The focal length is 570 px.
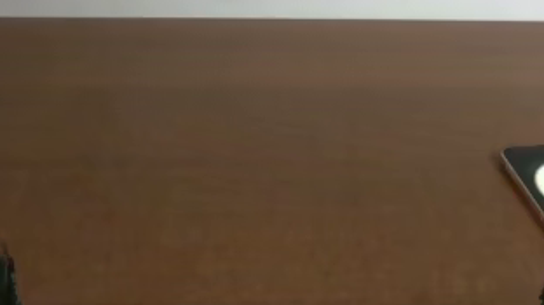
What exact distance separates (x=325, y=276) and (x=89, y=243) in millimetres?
141

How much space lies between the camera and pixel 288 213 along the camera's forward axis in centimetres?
36.8

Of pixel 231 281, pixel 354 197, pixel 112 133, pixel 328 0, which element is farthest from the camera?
pixel 328 0

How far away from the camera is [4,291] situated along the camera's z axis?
0.10m

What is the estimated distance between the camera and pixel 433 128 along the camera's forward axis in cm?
44.4

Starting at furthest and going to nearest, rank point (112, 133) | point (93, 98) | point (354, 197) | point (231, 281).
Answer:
point (93, 98)
point (112, 133)
point (354, 197)
point (231, 281)

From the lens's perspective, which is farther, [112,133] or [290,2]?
[290,2]

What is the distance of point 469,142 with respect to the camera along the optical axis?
428 mm

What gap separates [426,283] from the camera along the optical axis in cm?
32.1

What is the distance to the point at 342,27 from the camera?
59.9 cm

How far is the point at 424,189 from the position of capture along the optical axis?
15.19 inches

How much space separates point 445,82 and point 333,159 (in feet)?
0.52

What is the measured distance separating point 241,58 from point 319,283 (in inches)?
11.03

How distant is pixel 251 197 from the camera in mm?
381

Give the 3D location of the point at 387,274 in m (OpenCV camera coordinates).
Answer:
(0.066, 0.069, 0.327)

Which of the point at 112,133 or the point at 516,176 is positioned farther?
the point at 112,133

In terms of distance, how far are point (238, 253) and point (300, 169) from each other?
0.09 m

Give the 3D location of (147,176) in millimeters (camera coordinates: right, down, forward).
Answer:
(-86, 16, 399)

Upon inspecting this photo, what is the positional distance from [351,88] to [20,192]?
274 millimetres

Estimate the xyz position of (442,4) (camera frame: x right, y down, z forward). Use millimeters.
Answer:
(187, -162, 602)

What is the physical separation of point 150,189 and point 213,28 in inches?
10.21

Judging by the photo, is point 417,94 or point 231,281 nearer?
point 231,281

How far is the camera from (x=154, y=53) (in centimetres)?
55.0
